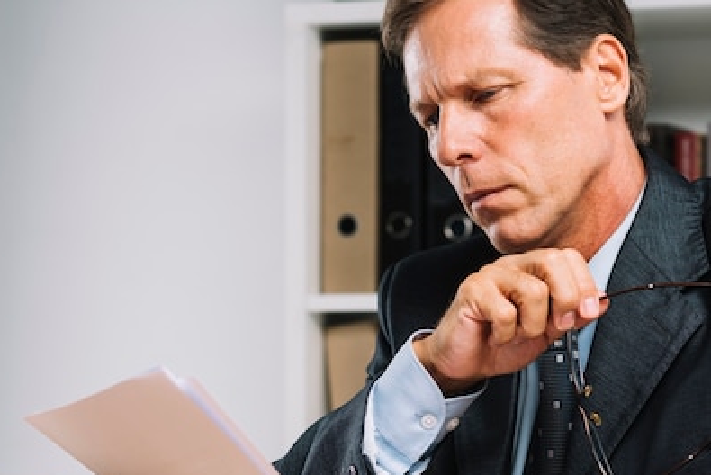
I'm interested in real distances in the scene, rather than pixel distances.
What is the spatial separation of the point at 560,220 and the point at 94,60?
179 centimetres

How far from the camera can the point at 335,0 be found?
2753 millimetres

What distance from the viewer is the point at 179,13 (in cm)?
326

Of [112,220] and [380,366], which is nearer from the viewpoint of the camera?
[380,366]

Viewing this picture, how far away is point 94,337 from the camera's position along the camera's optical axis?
325 centimetres

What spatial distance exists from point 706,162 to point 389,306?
0.99m

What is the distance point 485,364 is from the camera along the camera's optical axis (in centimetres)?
145

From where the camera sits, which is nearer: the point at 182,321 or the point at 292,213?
the point at 292,213

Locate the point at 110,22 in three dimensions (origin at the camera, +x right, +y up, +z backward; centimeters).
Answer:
(-48, 42, -331)

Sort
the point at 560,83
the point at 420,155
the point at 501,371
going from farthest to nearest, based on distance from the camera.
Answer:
the point at 420,155, the point at 560,83, the point at 501,371

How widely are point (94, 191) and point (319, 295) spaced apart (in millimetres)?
788

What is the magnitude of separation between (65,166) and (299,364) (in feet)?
2.86

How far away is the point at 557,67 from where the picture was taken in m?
1.74

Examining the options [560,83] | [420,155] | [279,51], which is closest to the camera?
[560,83]

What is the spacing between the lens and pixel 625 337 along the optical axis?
5.15ft

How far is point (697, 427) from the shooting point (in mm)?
1505

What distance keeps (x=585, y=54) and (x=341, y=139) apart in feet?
3.16

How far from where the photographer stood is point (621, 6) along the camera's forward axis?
186 centimetres

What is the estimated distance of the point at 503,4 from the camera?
1.72m

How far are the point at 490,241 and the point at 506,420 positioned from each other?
24 cm

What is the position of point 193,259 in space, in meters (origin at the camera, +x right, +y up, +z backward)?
(-0.31, -0.04, -3.21)

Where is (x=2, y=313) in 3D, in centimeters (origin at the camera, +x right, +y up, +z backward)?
(-70, -15, -332)

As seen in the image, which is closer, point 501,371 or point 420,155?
point 501,371
